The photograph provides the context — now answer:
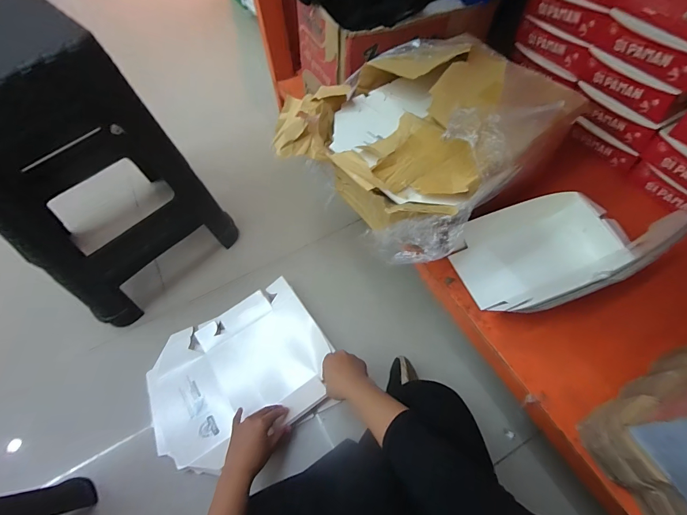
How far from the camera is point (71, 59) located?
1.640 ft

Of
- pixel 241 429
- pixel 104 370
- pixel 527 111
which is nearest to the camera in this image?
pixel 527 111

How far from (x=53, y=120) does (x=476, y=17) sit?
74.7 centimetres

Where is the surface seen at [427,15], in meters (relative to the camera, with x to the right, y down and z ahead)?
(0.153, -0.440, 0.641)

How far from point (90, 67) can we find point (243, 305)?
50.0cm

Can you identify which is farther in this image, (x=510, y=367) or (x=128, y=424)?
(x=128, y=424)

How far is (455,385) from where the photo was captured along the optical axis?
0.70 metres

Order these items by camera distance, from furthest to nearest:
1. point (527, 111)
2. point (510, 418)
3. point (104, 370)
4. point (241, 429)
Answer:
point (104, 370)
point (510, 418)
point (241, 429)
point (527, 111)

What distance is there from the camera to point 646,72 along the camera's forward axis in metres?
0.59

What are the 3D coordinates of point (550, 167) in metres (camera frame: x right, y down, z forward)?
(0.389, -0.169, 0.663)

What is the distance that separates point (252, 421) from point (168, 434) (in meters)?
0.21

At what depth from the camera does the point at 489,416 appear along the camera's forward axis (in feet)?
2.15

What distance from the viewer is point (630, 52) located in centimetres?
59.3

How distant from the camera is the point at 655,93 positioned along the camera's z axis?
594 mm

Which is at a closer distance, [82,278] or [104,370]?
[82,278]

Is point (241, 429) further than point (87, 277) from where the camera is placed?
No

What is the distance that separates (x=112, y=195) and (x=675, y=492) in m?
1.23

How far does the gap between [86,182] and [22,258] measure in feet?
1.09

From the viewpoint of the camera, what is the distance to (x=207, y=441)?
65.7cm

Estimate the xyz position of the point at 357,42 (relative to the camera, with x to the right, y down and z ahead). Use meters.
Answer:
(0.025, -0.382, 0.626)

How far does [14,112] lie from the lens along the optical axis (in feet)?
1.59

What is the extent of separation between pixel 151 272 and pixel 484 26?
2.963 ft

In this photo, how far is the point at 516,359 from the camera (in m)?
0.55
